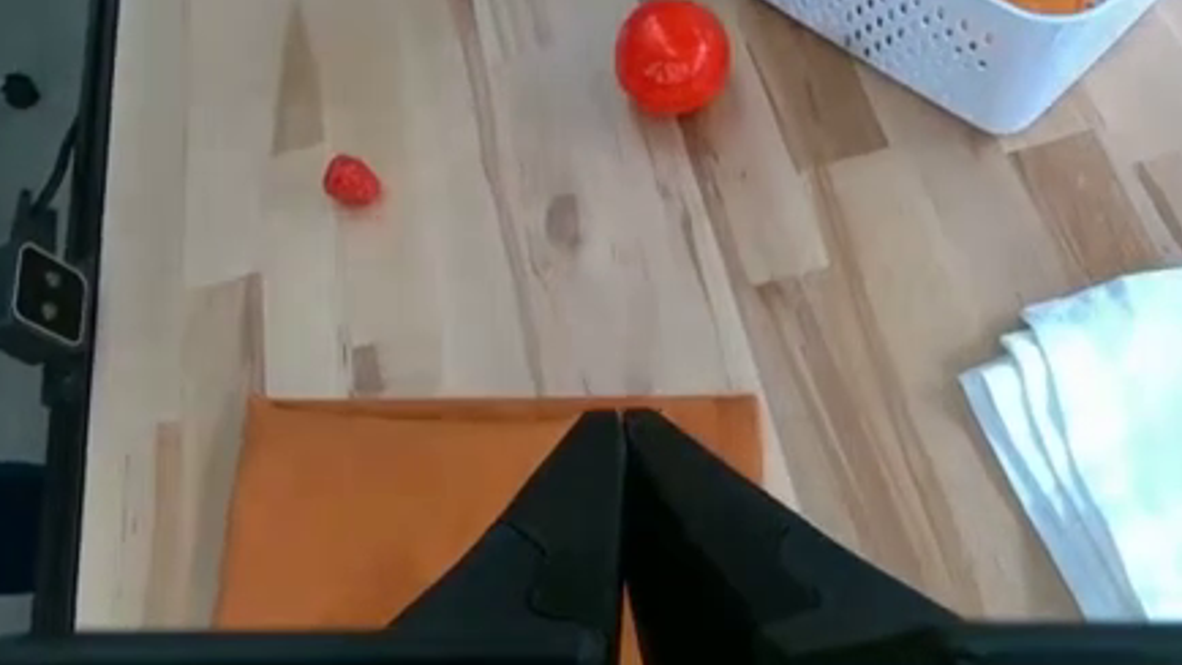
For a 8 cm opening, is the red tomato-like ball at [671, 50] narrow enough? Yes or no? Yes.
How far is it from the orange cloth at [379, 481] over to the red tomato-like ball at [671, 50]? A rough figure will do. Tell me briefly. Close to 23 cm.
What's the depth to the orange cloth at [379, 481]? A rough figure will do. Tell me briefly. I'd estimate 37 cm.
